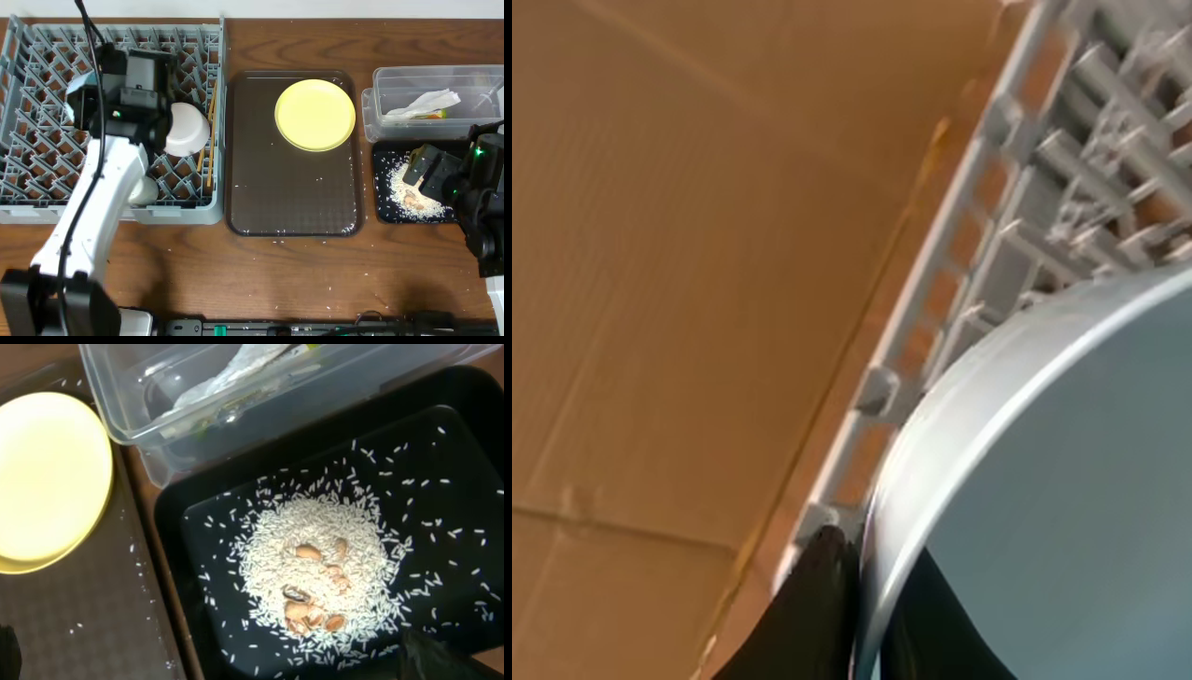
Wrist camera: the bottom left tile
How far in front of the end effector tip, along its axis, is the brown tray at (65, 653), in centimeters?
18.9 centimeters in the pointing direction.
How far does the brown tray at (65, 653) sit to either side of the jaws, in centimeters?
Maybe 12.4 centimeters left.
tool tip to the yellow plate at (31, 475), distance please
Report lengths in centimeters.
The yellow plate at (31, 475) is 35.2 centimeters away.
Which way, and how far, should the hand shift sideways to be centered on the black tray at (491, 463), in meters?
0.219 meters right to line up with the black tray at (491, 463).
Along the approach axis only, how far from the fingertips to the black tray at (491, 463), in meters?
Estimated 0.213 meters.
